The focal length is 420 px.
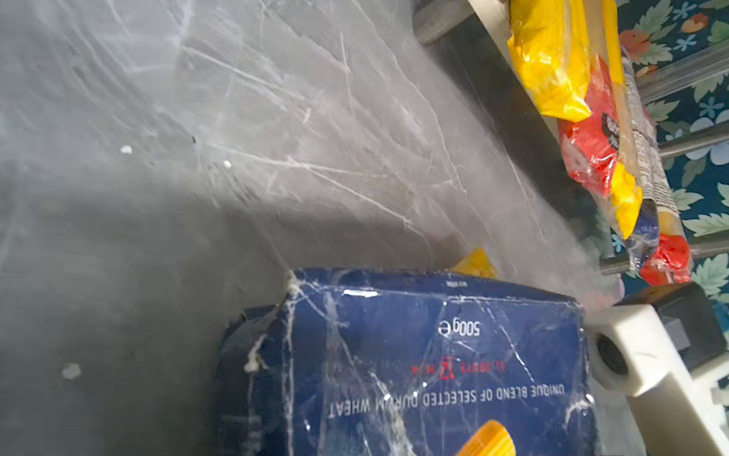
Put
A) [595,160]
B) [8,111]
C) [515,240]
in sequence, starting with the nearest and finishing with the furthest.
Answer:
[8,111], [595,160], [515,240]

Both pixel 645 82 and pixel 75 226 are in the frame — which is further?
pixel 645 82

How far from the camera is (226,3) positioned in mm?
210

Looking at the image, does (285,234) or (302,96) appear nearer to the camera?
(285,234)

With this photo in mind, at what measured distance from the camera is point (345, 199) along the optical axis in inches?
9.32

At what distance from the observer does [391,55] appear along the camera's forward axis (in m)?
0.307

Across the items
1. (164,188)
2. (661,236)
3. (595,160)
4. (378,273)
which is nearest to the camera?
(378,273)

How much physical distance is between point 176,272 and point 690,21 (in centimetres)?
83.5

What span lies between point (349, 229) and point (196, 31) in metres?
0.110

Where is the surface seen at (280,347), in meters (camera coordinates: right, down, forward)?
(-0.020, 0.027, 0.098)

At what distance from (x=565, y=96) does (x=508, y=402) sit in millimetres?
241

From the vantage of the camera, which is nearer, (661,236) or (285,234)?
(285,234)

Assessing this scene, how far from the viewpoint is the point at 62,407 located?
124 millimetres

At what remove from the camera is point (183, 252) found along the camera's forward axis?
0.164 metres

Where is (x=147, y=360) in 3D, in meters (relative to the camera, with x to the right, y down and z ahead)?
(-0.074, 0.043, 0.144)

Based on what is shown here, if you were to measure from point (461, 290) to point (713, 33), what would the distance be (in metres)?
0.842

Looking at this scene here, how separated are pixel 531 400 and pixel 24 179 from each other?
16.6 cm

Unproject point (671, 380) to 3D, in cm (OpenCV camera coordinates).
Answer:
(12.1, 5.7, 15.5)

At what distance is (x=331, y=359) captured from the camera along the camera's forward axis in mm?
100

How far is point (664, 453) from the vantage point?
0.165m

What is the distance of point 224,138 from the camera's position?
190mm

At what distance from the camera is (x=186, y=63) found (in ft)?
0.610

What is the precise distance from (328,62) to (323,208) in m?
0.086
